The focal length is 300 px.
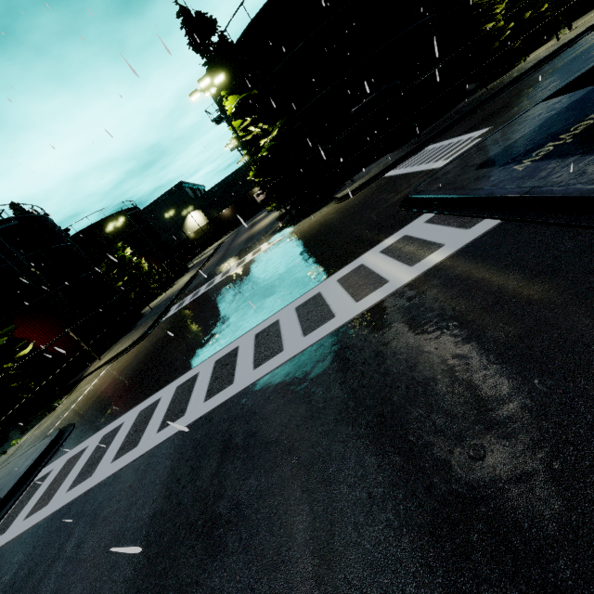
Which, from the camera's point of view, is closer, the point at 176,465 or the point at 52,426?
the point at 176,465

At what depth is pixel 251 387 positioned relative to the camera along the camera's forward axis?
20.4 feet

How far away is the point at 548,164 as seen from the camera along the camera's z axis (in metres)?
6.03

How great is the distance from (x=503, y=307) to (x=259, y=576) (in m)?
4.30

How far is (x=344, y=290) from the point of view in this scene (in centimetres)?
746

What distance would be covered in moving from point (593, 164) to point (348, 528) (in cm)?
679

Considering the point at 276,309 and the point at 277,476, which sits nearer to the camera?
the point at 277,476

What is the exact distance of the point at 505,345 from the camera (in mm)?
3541

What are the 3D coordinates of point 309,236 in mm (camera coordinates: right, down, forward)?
(649, -3147, 15375)

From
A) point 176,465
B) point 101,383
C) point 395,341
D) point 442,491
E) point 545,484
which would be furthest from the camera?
point 101,383

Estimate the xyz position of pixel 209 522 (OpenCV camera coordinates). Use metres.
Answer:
(-1.17, 3.01, 3.95)

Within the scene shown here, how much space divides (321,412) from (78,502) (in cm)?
621

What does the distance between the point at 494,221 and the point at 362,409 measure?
4776 mm

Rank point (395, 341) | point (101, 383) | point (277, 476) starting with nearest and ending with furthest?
1. point (277, 476)
2. point (395, 341)
3. point (101, 383)

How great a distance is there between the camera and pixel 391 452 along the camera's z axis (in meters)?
3.28

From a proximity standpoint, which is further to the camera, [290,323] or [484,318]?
[290,323]

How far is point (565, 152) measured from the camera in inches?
237

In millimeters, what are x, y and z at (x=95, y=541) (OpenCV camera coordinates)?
(-3428, 4153, 5043)

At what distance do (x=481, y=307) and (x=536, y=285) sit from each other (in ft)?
2.35

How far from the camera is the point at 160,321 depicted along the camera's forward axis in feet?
69.6

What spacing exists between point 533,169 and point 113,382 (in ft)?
56.0

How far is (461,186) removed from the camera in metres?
7.86

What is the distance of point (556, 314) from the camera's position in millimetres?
3490
